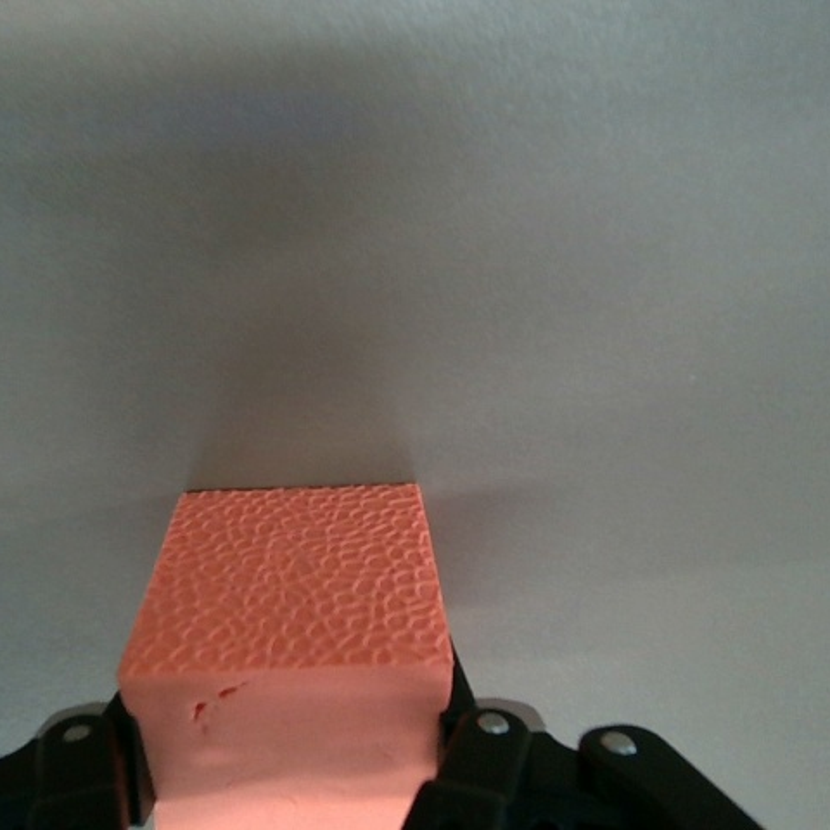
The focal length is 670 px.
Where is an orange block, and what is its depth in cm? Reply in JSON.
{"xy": [286, 670], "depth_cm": 11.5}
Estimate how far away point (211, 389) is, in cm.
15.7
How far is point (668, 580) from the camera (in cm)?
18.3
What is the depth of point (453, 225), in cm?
14.0
